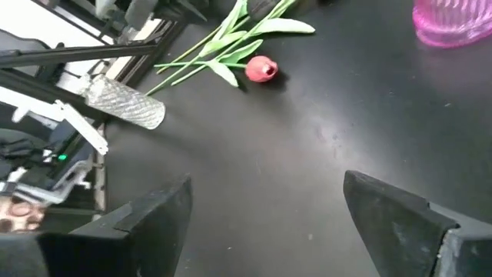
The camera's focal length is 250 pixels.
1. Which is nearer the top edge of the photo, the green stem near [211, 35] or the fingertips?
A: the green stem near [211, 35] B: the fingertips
A
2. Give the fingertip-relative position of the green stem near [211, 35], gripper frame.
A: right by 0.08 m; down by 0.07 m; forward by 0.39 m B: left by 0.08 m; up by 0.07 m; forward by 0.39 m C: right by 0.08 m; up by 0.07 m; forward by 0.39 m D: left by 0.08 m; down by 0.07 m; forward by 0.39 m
B
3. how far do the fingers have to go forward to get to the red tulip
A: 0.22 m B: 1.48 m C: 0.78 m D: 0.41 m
A
